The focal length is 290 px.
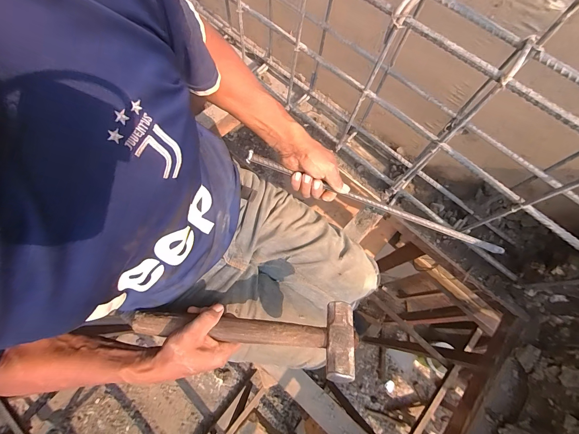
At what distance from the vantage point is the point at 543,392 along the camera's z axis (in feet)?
1.685

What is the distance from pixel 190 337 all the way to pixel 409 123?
1.599 feet

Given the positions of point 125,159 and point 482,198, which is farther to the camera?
point 482,198

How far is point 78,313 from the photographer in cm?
26.6

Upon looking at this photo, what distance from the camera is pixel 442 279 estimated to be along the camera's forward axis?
1.573m

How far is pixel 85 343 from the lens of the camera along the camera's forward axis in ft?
1.275

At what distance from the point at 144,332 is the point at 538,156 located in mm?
731

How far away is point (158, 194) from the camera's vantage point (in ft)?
0.854

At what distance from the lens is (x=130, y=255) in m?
0.275

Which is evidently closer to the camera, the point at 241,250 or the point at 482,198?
the point at 241,250

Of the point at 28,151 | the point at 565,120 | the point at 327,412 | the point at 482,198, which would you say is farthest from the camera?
the point at 482,198

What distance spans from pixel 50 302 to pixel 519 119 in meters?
0.703

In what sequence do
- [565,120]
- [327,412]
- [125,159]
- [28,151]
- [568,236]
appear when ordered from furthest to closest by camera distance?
[327,412] > [568,236] > [565,120] > [125,159] > [28,151]

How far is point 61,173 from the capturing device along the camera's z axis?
183 mm

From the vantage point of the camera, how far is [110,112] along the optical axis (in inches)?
7.77

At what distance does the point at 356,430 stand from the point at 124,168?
0.607m

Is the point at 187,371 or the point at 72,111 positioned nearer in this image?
the point at 72,111

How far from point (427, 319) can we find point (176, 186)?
2.571 meters

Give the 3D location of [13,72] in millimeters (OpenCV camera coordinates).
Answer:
(-146, -77, 152)

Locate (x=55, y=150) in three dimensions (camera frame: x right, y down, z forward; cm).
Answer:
(-14.4, -4.1, 17.7)

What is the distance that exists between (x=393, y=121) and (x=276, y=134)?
38.2cm

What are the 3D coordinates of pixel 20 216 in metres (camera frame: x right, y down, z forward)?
(-0.164, -0.001, 0.175)

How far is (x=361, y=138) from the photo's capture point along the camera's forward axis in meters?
0.747
